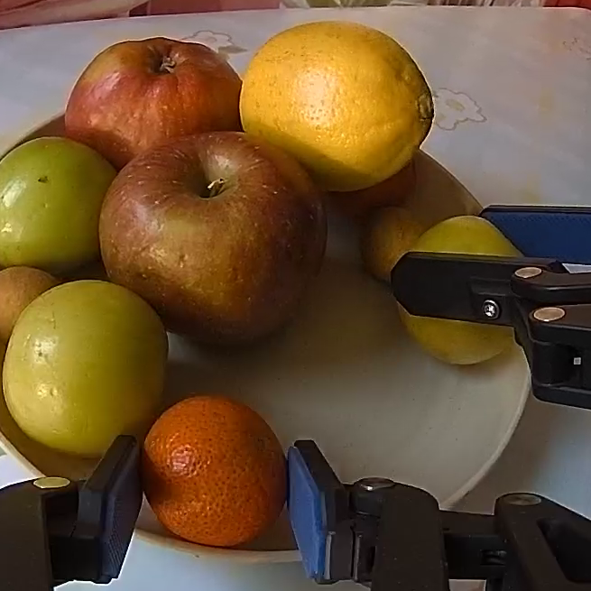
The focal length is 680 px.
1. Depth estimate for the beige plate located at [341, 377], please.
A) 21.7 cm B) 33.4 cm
A
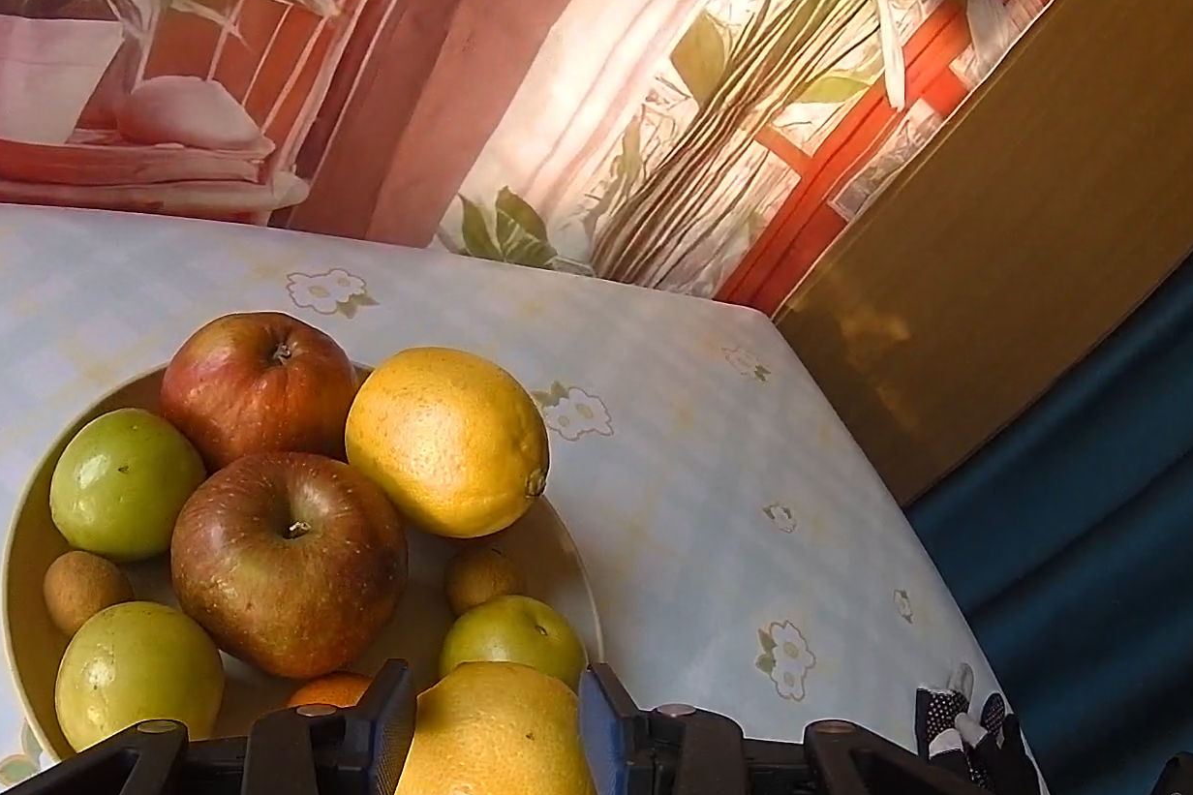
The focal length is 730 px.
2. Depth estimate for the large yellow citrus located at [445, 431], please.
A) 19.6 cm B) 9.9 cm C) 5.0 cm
A
